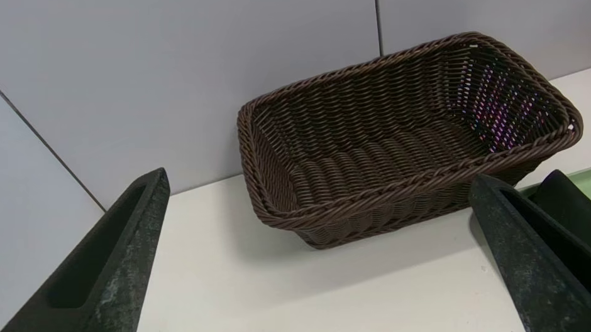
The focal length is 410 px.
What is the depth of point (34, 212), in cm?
42.6
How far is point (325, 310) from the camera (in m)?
0.390
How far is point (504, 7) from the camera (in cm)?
44.8
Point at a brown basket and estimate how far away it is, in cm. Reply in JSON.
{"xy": [403, 137], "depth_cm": 50.6}
